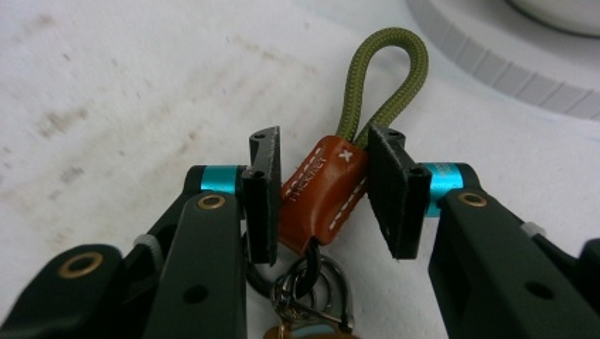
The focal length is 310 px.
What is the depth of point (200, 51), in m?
0.154
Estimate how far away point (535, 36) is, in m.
0.132
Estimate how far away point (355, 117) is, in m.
0.110
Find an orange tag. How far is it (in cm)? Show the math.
Pixel: (323, 189)
Edge pixels: (286, 245), (352, 145)
Size in pixels = sqrt((352 - 286)^2 + (245 - 145)^2) = 120 px
Real size: about 3.8 cm
Distance = focal length * real size / size in pixels = 310 * 3.8 / 120 = 9.8 cm
